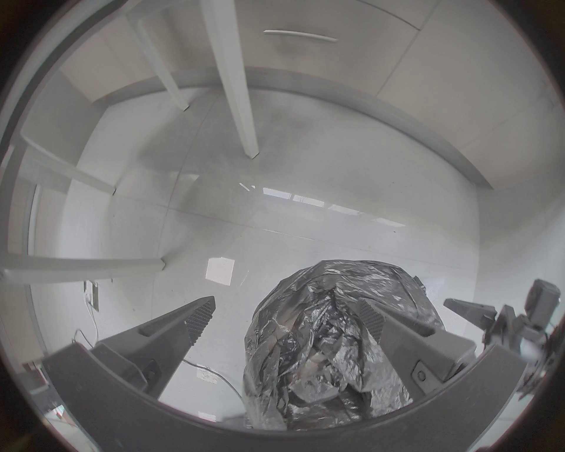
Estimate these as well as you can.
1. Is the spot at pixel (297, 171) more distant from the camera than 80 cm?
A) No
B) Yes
A)
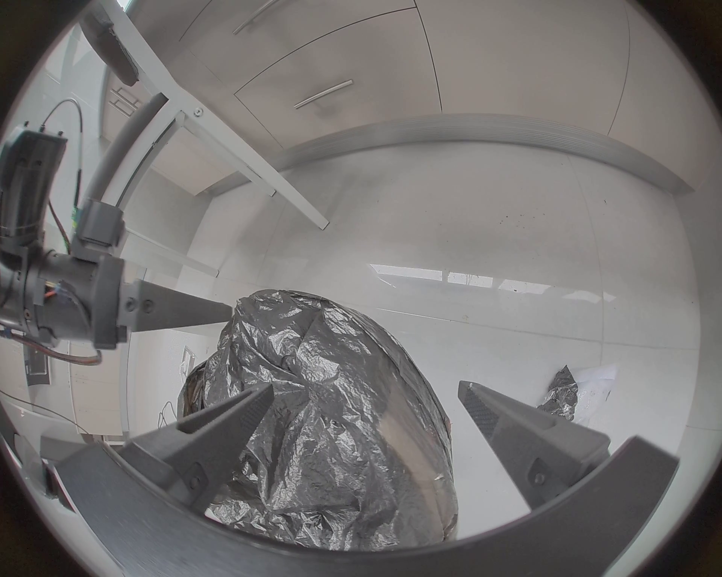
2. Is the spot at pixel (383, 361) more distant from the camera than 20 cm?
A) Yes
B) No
B)
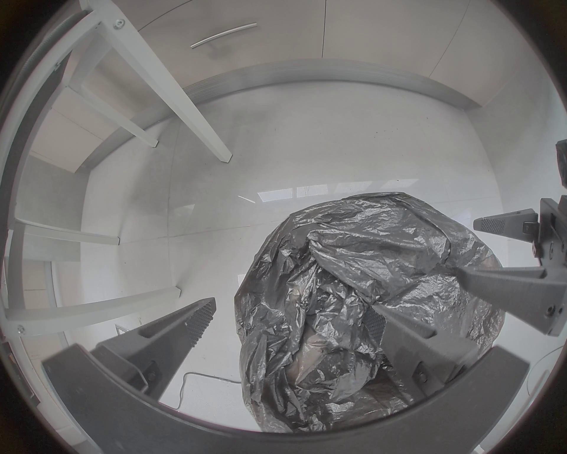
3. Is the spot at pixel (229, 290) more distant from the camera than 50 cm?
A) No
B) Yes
A)
